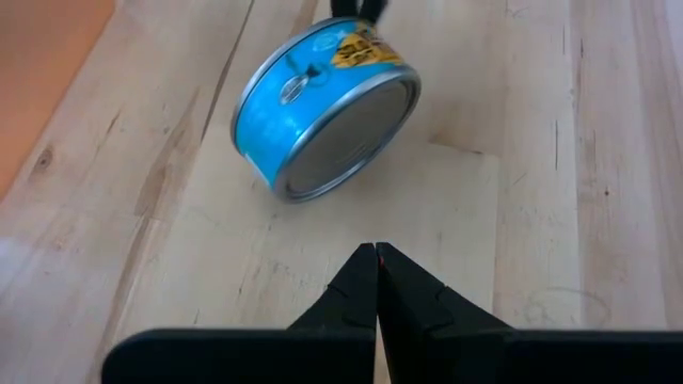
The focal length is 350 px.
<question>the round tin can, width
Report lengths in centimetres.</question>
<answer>6.9 cm</answer>
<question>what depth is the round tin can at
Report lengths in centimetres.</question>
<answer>11.9 cm</answer>
